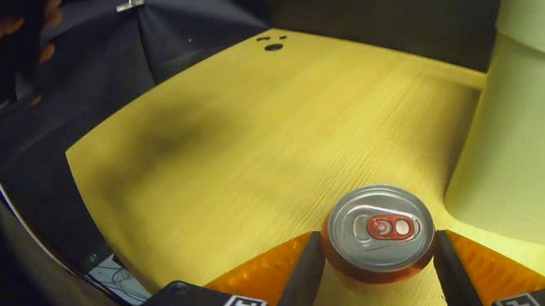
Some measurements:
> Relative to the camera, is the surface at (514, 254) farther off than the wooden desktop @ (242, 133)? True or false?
false
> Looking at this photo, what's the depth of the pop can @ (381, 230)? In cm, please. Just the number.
11
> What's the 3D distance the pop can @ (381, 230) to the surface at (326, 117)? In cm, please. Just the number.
35
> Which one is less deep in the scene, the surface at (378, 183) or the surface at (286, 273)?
surface at (286, 273)
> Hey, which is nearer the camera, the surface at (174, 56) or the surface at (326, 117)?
surface at (326, 117)
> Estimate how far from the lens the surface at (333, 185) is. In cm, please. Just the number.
34
